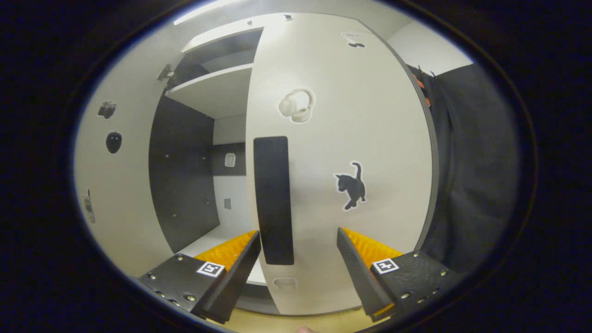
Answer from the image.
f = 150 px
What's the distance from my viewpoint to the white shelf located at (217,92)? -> Approximately 294mm
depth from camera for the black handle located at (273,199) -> Approximately 131mm
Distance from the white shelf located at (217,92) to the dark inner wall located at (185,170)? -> Approximately 246mm
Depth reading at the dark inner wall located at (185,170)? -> Approximately 308mm
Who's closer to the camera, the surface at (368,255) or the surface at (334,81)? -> The surface at (368,255)
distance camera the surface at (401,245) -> Approximately 155mm
